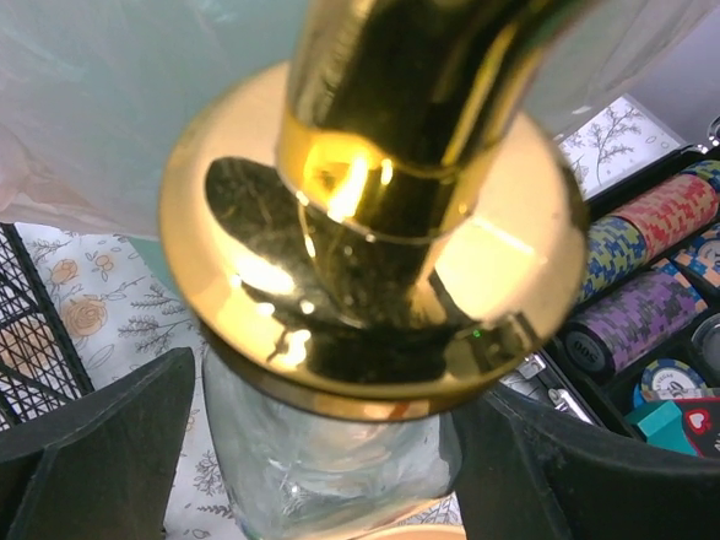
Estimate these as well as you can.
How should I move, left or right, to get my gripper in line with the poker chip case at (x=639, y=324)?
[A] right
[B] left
[A]
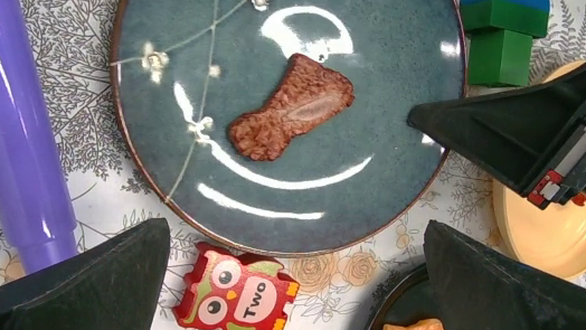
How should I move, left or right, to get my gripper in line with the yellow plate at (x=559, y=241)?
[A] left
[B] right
[B]
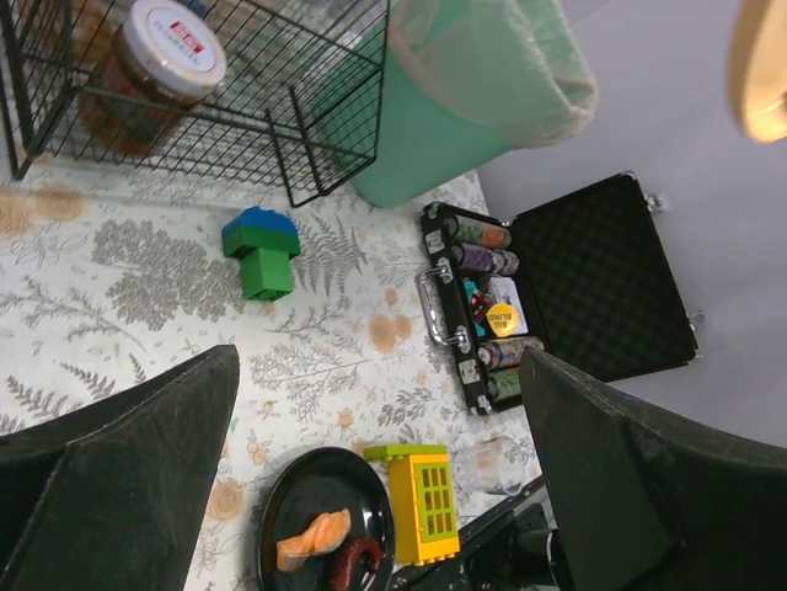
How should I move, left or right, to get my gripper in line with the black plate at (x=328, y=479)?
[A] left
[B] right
[A]
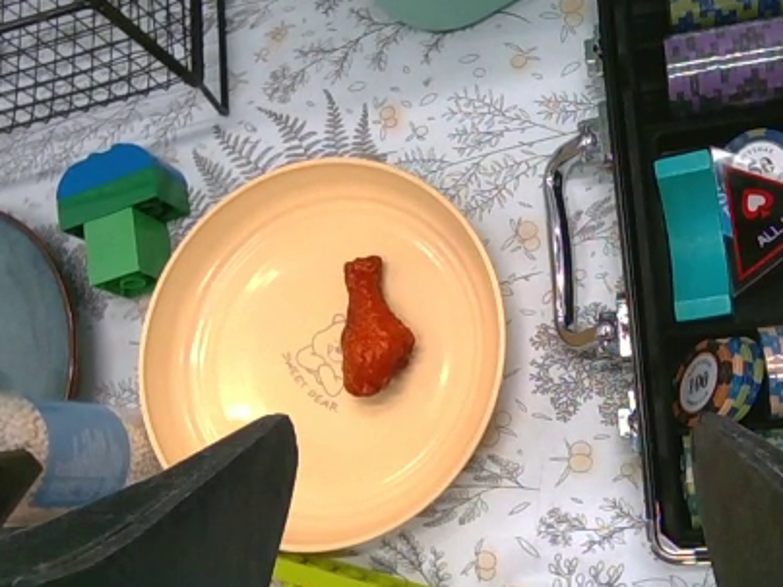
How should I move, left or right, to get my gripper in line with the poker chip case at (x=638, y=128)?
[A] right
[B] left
[A]
